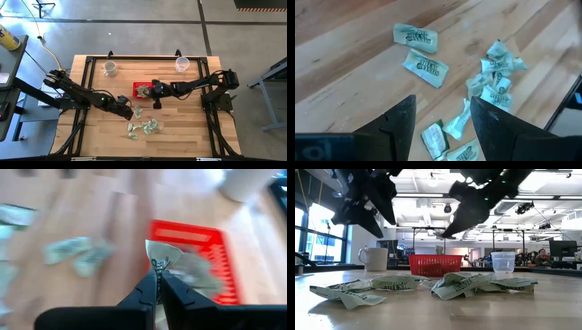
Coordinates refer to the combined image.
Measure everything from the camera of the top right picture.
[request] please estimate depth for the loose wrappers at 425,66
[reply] roughly 19.8 centimeters
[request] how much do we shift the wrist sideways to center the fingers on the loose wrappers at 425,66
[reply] 1.8 centimeters left
